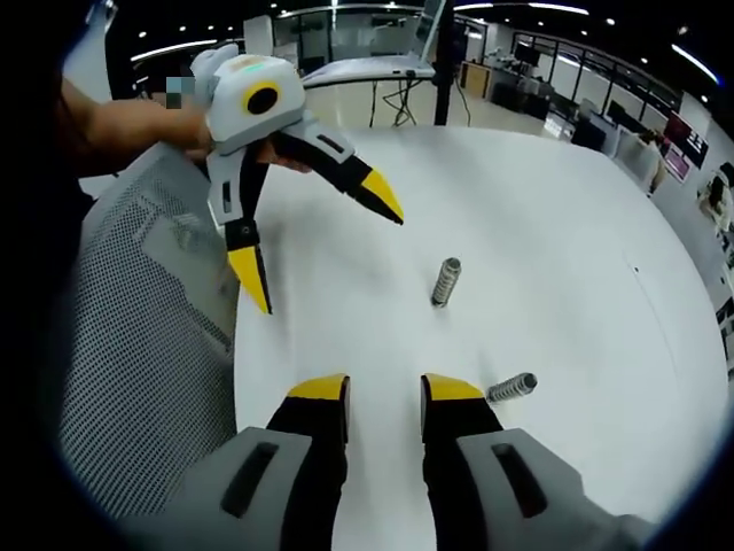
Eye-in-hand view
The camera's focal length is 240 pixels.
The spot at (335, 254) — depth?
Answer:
Approx. 26.0 centimeters.
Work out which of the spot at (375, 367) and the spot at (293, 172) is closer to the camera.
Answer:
The spot at (375, 367).
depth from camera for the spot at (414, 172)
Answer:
Approx. 36.2 centimeters.
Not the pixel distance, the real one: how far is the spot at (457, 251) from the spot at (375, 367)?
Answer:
Approx. 15.3 centimeters.
